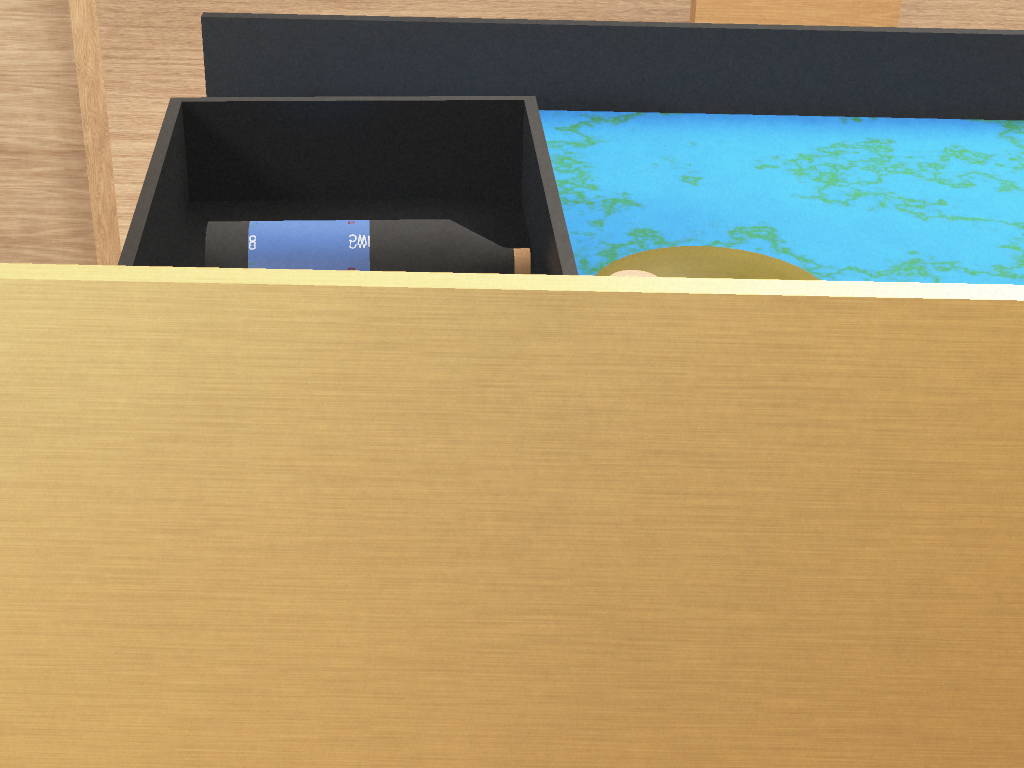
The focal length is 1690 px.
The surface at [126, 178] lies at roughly 3.90 meters from the camera.
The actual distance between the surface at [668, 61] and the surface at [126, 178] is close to 2.06 meters.
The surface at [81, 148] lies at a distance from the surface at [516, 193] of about 1.05 meters.
